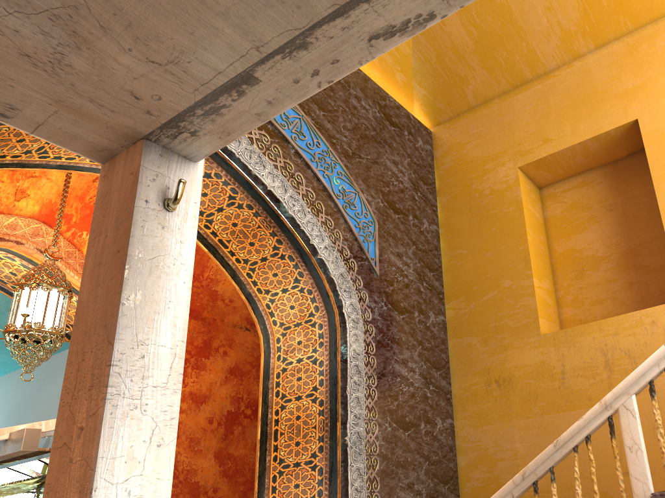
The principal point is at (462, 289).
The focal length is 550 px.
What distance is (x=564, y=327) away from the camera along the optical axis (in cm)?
730

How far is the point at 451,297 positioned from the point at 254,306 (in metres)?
2.55

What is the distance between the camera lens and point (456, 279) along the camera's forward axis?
7.52 m

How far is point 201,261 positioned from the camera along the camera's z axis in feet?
25.7

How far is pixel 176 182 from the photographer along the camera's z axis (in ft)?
6.04

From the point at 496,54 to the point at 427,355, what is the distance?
4097mm

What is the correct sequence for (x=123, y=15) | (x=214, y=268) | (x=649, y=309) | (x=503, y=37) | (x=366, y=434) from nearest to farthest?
(x=123, y=15) → (x=366, y=434) → (x=649, y=309) → (x=503, y=37) → (x=214, y=268)

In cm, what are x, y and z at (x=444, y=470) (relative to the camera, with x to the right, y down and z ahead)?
(-21, 214, 649)

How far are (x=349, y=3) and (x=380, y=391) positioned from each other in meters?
4.84

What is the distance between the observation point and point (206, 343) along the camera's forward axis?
7.85 metres

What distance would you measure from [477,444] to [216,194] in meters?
4.04

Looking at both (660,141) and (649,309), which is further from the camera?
(660,141)

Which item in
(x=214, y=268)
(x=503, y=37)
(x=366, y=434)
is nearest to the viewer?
(x=366, y=434)

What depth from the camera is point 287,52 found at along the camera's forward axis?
1511mm

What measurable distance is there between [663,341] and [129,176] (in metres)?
5.29

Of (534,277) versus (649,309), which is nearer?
(649,309)

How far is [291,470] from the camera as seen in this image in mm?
5369

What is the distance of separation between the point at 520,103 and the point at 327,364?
4.55 m

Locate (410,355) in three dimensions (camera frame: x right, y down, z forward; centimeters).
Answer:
(-63, 79, 650)

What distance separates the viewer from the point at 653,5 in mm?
6813

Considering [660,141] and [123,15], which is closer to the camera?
[123,15]

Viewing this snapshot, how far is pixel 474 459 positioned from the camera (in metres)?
6.66

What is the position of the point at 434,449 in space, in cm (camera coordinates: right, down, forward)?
(-34, 186, 642)
